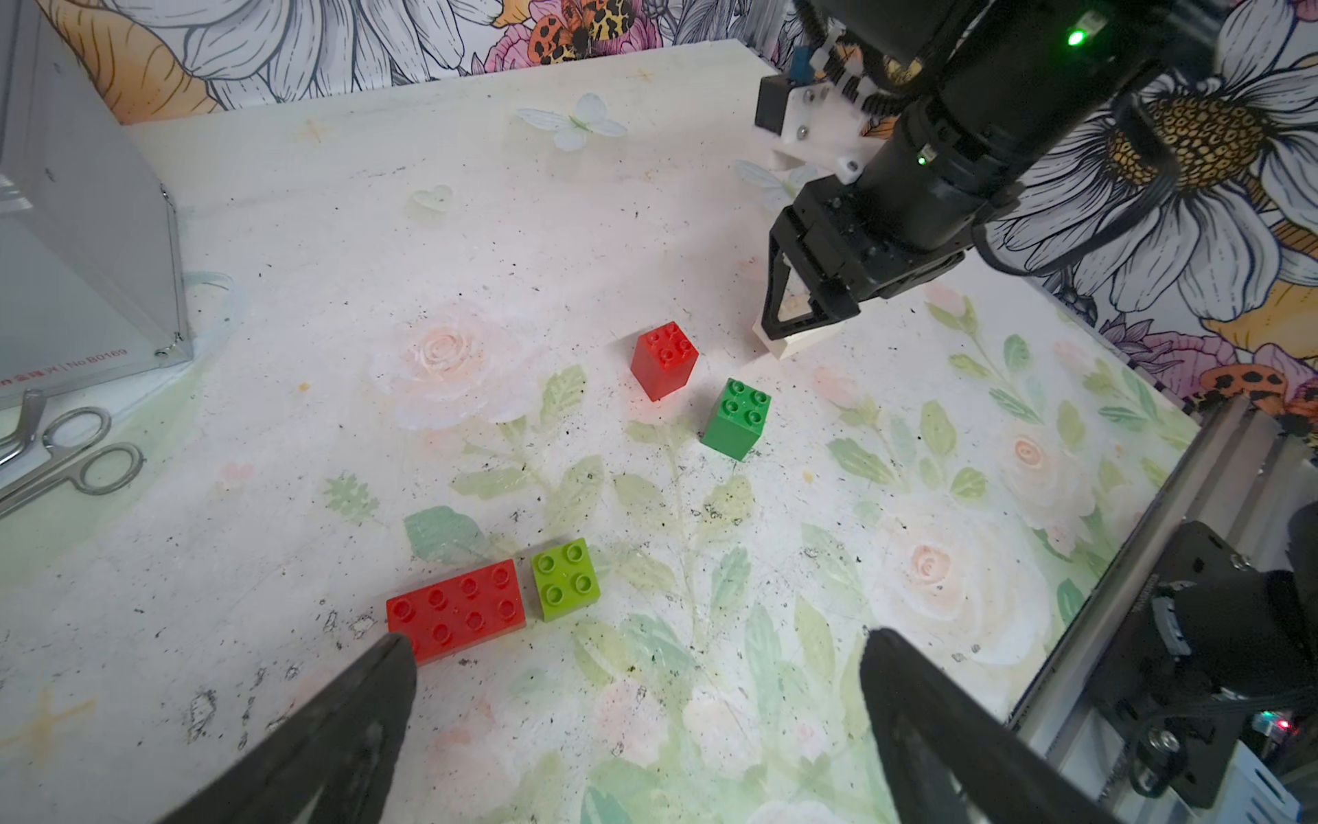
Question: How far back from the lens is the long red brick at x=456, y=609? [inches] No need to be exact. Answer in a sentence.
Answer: The camera sees the long red brick at x=456, y=609 at a depth of 9 in.

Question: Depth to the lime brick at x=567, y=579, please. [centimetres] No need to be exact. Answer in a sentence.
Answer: The z-distance from the camera to the lime brick at x=567, y=579 is 25 cm.

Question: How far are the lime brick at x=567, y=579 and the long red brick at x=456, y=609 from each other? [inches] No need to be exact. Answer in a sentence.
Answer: The real-world distance between the lime brick at x=567, y=579 and the long red brick at x=456, y=609 is approximately 2 in.

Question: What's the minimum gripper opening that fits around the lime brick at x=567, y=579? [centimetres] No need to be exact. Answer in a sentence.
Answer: The width of the lime brick at x=567, y=579 is 3 cm.

